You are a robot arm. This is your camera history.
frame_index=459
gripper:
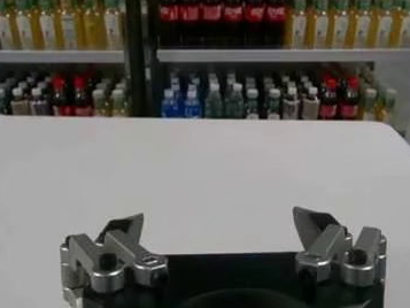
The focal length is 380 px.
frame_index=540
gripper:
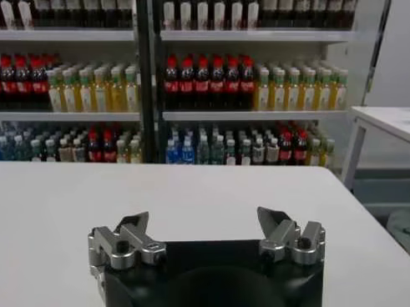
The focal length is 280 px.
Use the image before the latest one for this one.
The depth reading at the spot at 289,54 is 1253 mm.
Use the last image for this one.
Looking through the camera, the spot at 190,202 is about 498 mm away.
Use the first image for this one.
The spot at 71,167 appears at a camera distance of 489 mm.
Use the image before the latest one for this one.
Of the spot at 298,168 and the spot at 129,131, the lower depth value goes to the spot at 298,168.
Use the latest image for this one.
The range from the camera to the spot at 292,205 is 496 mm.
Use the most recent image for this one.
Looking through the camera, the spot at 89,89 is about 1277 mm away.
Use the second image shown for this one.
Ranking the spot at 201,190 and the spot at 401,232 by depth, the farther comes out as the spot at 401,232.
